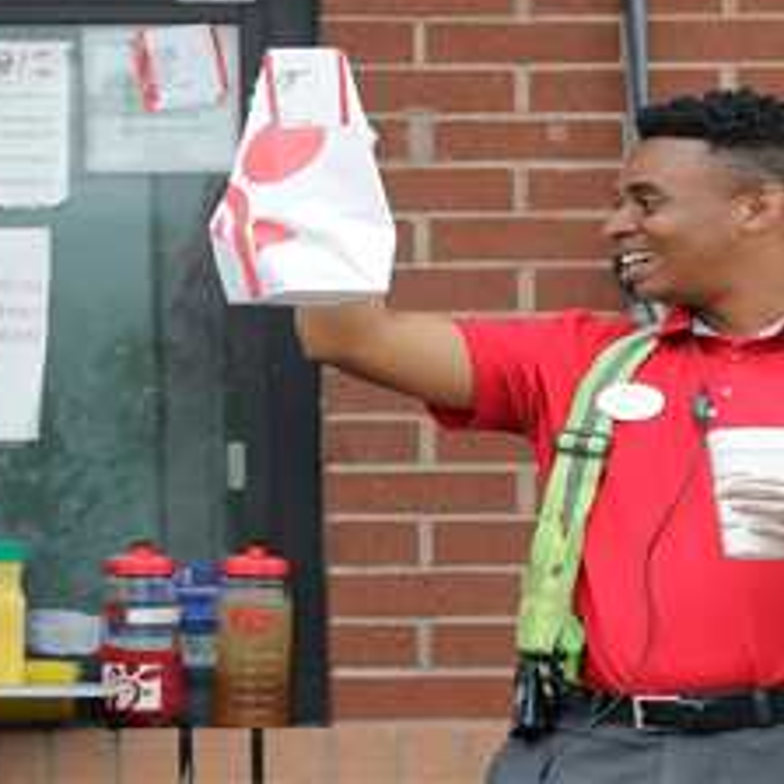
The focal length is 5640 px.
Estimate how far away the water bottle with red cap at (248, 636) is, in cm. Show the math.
Edges: (257, 544), (252, 729)
True span ≈ 33.5 cm
Apparent span = √((257 - 252)² + (729 - 544)²) = 185 px
Depth = focal length × true span / apparent span = 5640 × 33.5 / 185 = 1021.3 cm
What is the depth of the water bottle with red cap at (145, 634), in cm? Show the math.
Edges: (136, 542), (144, 726)
True span ≈ 34.0 cm
Apparent span = √((144 - 136)² + (726 - 542)²) = 184 px
Depth = focal length × true span / apparent span = 5640 × 34.0 / 184 = 1042.2 cm
